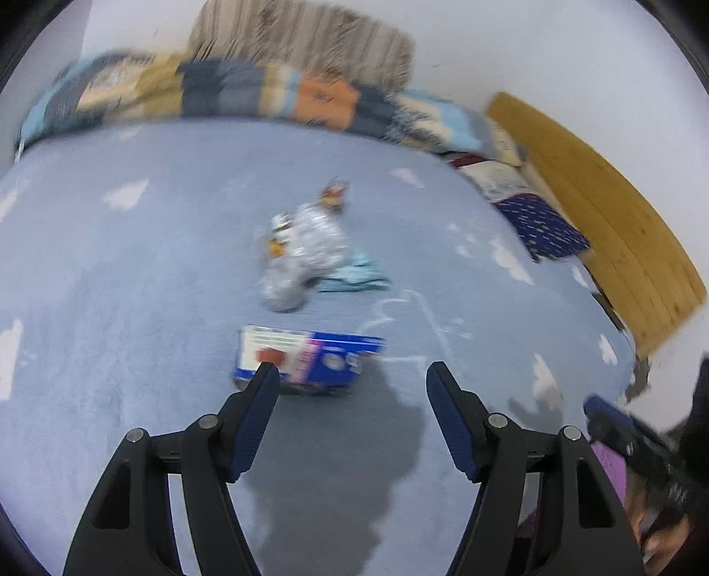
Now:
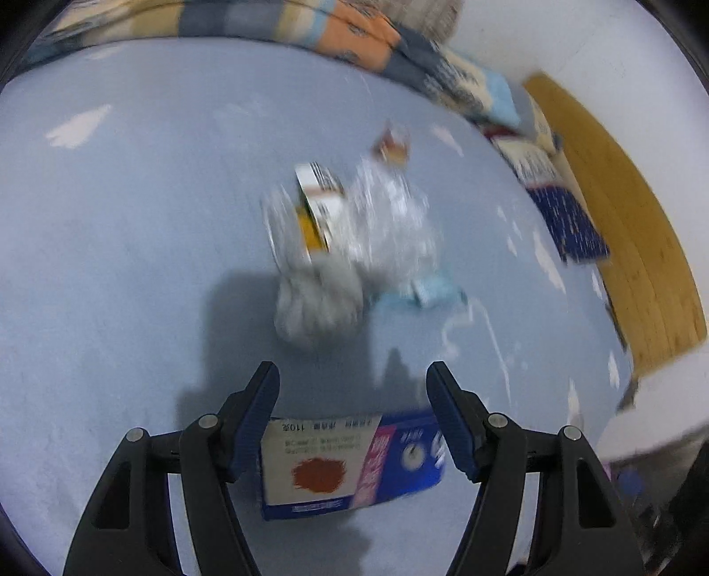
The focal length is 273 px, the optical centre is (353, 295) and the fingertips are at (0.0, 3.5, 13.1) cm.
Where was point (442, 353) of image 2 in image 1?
[375, 319]
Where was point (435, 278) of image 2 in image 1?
[357, 267]
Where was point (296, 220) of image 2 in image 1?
[271, 247]
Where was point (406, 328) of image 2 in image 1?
[343, 303]
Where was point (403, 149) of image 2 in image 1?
[336, 195]
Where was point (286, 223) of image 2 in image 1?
[265, 249]
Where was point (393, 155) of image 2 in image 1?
[328, 199]
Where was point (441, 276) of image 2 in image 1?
[364, 267]
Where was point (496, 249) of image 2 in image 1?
[440, 253]
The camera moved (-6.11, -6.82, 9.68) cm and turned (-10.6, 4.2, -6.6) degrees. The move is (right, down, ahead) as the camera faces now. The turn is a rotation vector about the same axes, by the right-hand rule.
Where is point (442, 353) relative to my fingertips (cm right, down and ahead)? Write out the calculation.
Same point in image 1: (375, 319)
Lens distortion: small
Corrected for the turn = (375, 319) rotated by (10.6, -4.2, 6.6) degrees = (355, 270)
Shift in x = 355 - 442 = -87 px
Pixels from centre = 355 - 353 = 2 px
Depth = (focal length * move right - pixels from centre * move ahead) / shift = (273 * (-6.11) - 2 * 9.68) / (-87) = (-1668.03 - 19.36) / (-87) = -1687.39 / (-87) = 19.4 cm
Right of the camera ~ 6.8 cm
Down from the camera ~ 4.4 cm
From the fingertips = (right, down, depth) - fingertips = (6.8, 4.4, 19.4) - (0.0, 3.5, 13.1) = (6.8, 0.9, 6.3) cm
If I closed now, would that point be between the fingertips? no
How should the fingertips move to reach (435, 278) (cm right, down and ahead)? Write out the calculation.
Same point in image 1: (357, 267)
Lens distortion: small
Corrected for the turn = (357, 267) rotated by (10.6, -4.2, 6.6) degrees = (343, 214)
Shift in x = 343 - 435 = -92 px
Pixels from centre = 343 - 353 = -10 px
Depth = (focal length * move right - pixels from centre * move ahead) / shift = (273 * (-6.11) - (-10) * 9.68) / (-92) = (-1668.03 - (-96.8)) / (-92) = -1571.23 / (-92) = 17.1 cm
Right of the camera ~ 5.4 cm
Down from the camera ~ -1.1 cm
From the fingertips = (right, down, depth) - fingertips = (5.4, -1.1, 17.1) - (0.0, 3.5, 13.1) = (5.4, -4.6, 4.0) cm
If I closed now, would that point be between the fingertips? no
